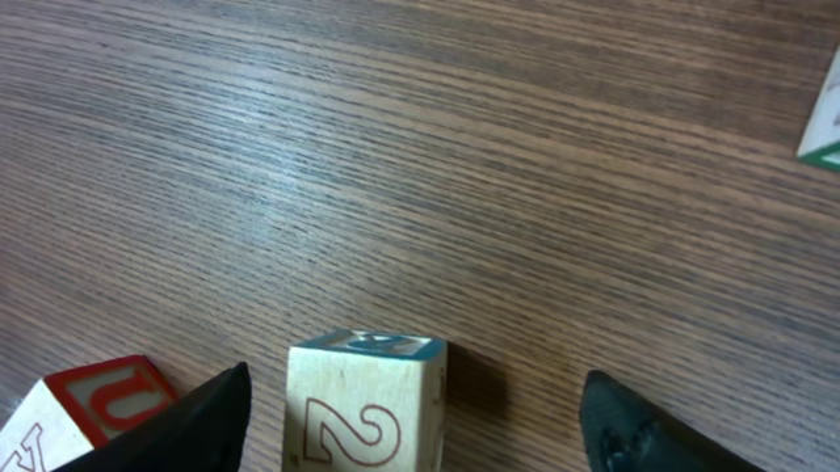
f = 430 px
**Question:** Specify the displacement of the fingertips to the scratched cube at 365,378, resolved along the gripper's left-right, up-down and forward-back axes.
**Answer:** left by 0.01m / up by 0.01m / back by 0.01m

